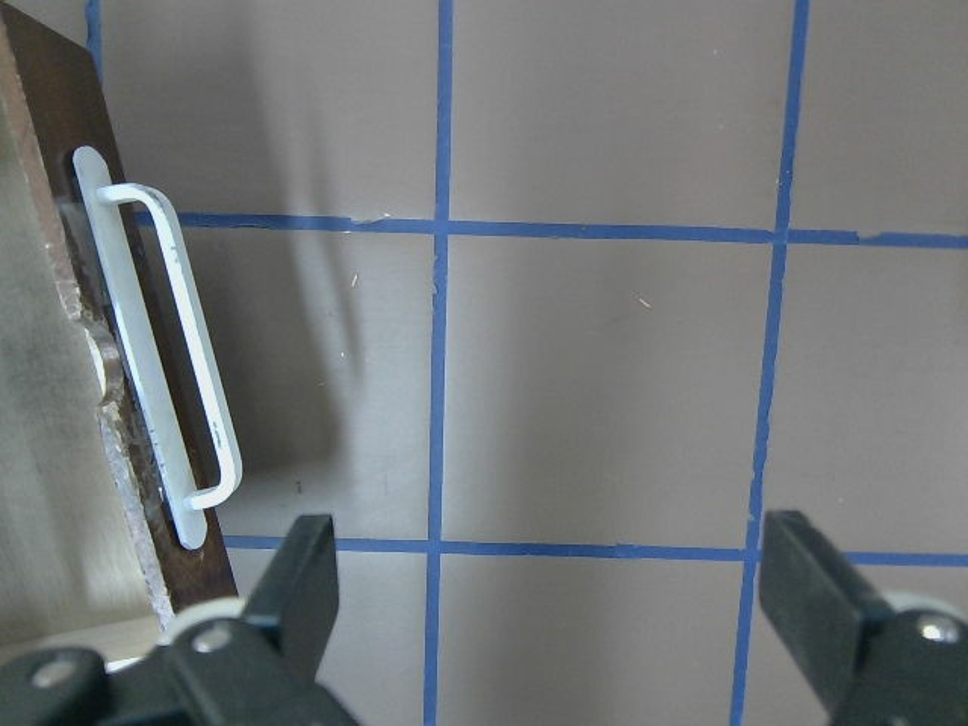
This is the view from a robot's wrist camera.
In the direction the gripper is pointing, how far off is the handle seen at <102, 195>? Answer in cm.
Measured along the approach axis, the fingertips are short of the handle seen at <102, 195> by 19.7 centimeters.

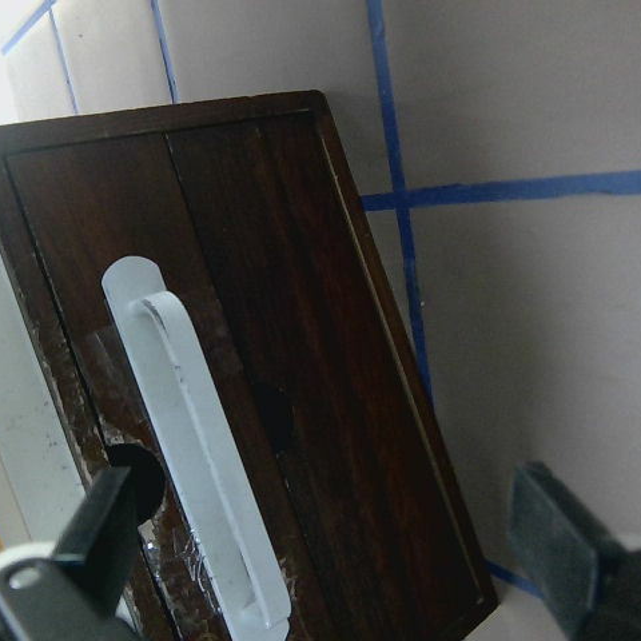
In the direction the gripper is pointing, how far off is the handle seen at <151, 319>? Answer in cm.
Measured along the approach axis, the fingertips are short of the handle seen at <151, 319> by 13.2 centimeters.

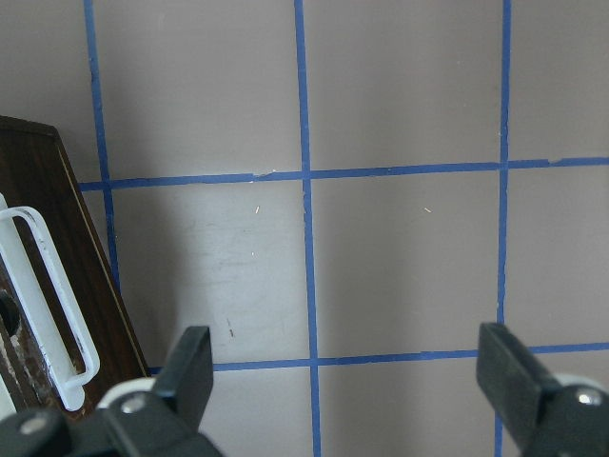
In the direction the gripper is pointing, how far off is the handle seen at <68, 381>? Answer in cm.
Measured along the approach axis, the fingertips are short of the handle seen at <68, 381> by 19.6 centimeters.

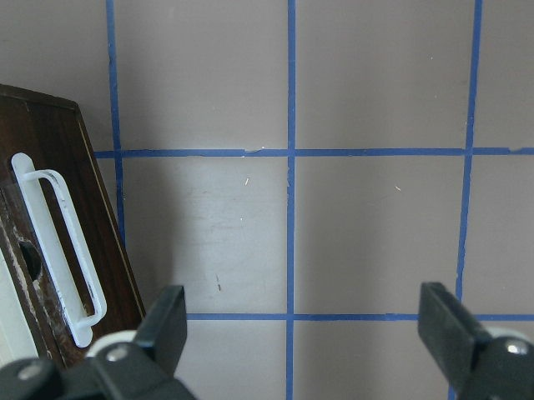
In the direction the gripper is pointing, how far off is the handle seen at <80, 322>? Answer in cm.
Measured along the approach axis, the fingertips are short of the handle seen at <80, 322> by 20.5 centimeters.

